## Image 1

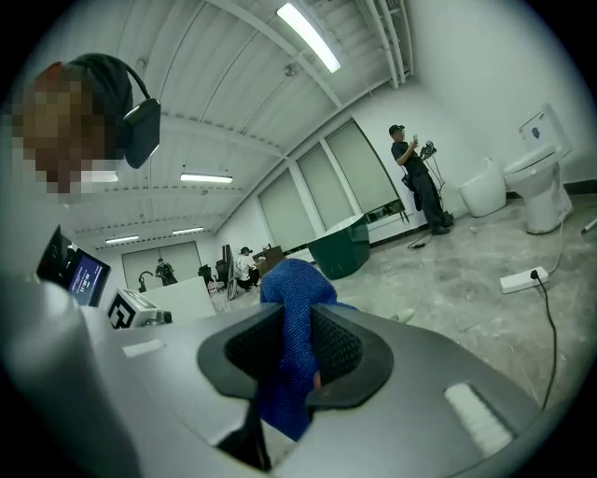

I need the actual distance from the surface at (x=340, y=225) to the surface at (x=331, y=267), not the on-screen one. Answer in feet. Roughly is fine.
4 ft
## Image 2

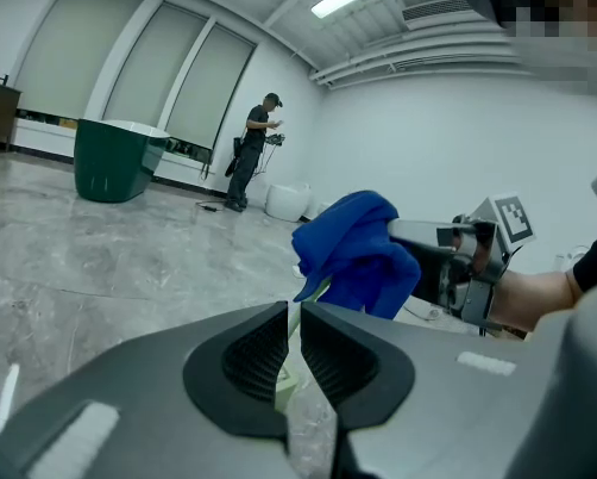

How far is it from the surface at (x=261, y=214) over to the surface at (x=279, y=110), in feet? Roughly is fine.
6 ft
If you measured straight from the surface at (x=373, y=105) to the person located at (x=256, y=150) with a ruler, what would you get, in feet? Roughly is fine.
6 ft
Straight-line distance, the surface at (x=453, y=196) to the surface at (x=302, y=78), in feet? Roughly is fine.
10 ft
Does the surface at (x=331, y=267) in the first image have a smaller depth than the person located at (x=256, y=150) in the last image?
yes
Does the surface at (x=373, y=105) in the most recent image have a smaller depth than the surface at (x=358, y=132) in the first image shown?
yes
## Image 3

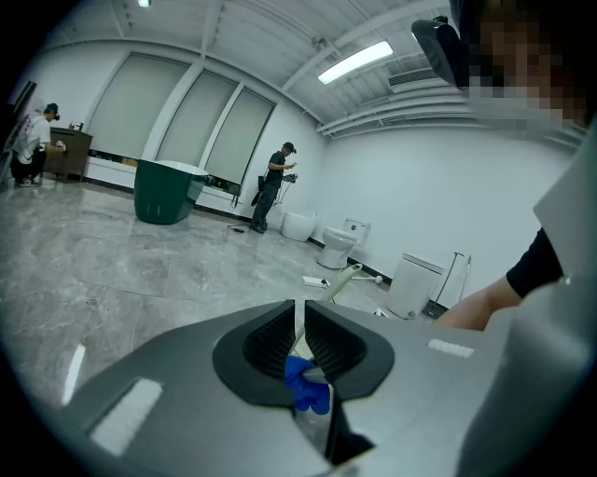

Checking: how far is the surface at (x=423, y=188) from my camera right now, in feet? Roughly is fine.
5 ft
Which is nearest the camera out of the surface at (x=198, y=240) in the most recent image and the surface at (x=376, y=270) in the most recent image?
the surface at (x=198, y=240) in the most recent image
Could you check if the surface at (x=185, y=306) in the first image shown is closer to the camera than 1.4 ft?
no
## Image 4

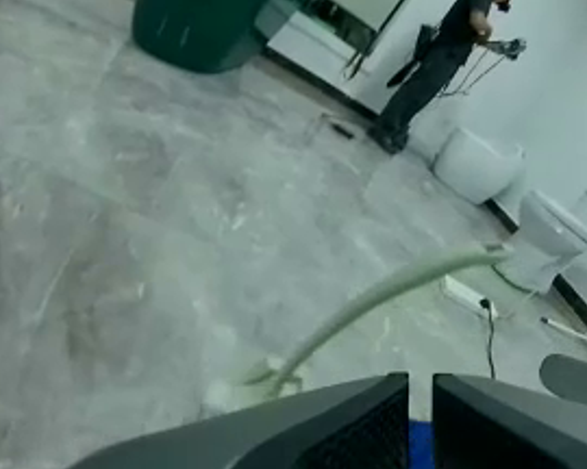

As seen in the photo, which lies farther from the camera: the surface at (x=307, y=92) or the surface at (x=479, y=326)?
the surface at (x=307, y=92)
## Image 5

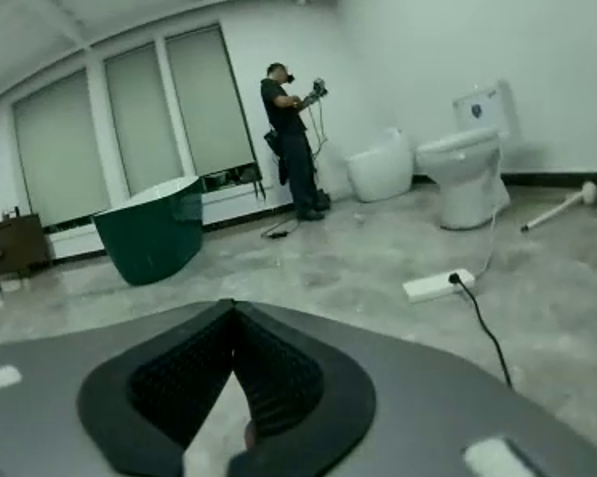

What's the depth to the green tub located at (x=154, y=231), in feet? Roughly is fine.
4 ft
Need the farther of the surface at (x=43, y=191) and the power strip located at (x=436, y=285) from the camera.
the surface at (x=43, y=191)
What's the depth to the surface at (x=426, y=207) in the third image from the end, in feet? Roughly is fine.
5 ft
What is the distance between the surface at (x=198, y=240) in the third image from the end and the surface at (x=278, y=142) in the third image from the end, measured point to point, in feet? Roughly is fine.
8 ft
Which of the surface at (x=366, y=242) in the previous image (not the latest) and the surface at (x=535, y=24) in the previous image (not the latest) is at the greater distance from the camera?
the surface at (x=535, y=24) in the previous image (not the latest)
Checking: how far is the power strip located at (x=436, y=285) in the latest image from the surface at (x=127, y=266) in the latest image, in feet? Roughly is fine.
5 ft
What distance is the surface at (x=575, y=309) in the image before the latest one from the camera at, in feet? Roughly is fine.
5 ft
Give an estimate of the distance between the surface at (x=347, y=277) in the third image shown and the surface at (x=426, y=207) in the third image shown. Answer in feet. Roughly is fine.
6 ft
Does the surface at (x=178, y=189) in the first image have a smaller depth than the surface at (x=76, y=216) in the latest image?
no
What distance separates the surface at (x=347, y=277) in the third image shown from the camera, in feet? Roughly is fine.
1 ft
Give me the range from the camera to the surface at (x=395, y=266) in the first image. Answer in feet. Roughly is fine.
4 ft
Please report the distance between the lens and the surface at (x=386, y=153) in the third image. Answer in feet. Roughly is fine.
6 ft
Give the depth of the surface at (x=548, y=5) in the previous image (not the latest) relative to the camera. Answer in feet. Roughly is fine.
6 ft
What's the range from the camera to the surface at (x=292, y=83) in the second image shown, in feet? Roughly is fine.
8 ft
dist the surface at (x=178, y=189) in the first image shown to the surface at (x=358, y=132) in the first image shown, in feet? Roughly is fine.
14 ft
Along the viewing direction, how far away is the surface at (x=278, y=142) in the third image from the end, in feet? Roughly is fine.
8 ft
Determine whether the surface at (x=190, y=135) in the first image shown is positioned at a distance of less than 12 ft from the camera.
yes
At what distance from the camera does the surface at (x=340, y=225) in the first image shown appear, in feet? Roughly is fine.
8 ft
